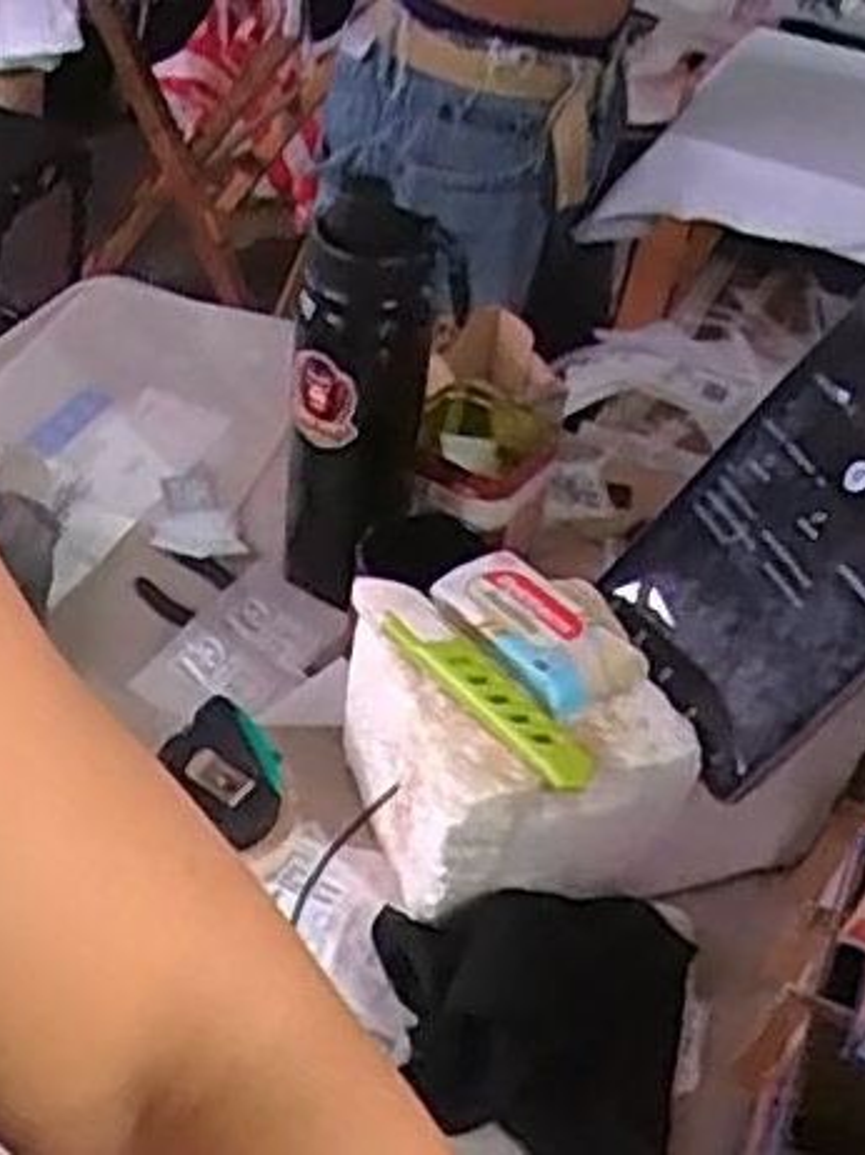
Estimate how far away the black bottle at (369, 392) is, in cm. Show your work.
Opposite edges: (380, 179), (337, 609)
Physical size ≈ 25.0 cm
Size in pixels = sqrt((380 - 337)^2 + (609 - 179)^2) = 432 px
Focal length ≈ 1390 px
Distance from the camera = focal length * physical size / size in pixels = 1390 * 25.0 / 432 = 80.4 cm
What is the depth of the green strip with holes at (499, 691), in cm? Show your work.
Opposite edges: (391, 613), (585, 786)
Physical size ≈ 12.6 cm
Size in pixels = sqrt((585 - 391)^2 + (786 - 613)^2) = 260 px
Distance from the camera = focal length * physical size / size in pixels = 1390 * 12.6 / 260 = 67.4 cm
